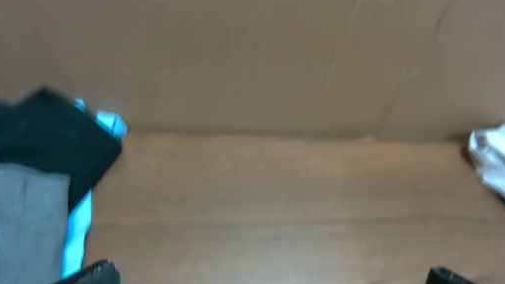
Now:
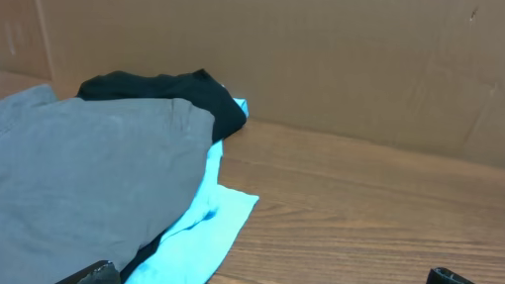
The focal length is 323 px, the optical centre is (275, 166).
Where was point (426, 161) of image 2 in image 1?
[340, 156]
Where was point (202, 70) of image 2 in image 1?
[43, 90]
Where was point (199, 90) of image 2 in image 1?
[42, 129]
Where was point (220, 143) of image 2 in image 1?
[87, 201]
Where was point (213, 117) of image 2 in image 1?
[66, 179]
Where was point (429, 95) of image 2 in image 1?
[342, 83]
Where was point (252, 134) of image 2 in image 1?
[132, 163]
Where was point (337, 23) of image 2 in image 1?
[210, 14]
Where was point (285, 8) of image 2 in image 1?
[130, 1]
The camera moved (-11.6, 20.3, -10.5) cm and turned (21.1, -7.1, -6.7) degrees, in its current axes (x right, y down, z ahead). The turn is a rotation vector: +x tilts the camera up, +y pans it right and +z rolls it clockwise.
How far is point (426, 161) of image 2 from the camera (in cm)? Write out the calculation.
In image 1: (340, 156)
Lens distortion: small
Without the rotation = (340, 156) rotated by (-21.1, 7.1, 6.7) degrees = (382, 292)
Disparity in y = 292 - 161 = 131 px
Pixels from centre = 292 - 166 = 126 px
Depth = (focal length * move down - pixels from centre * move ahead) / disparity = (323 * 20.3 - 126 * (-10.5)) / 131 = (6556.9 - (-1323)) / 131 = 7879.9 / 131 = 60.2 cm
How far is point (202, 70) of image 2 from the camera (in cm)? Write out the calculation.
In image 1: (43, 90)
Lens distortion: small
Without the rotation = (43, 90) rotated by (-21.1, 7.1, 6.7) degrees = (107, 190)
Disparity in y = 190 - 70 = 120 px
Pixels from centre = 190 - 166 = 24 px
Depth = (focal length * move down - pixels from centre * move ahead) / disparity = (323 * 20.3 - 24 * (-10.5)) / 120 = (6556.9 - (-252)) / 120 = 6808.9 / 120 = 56.7 cm
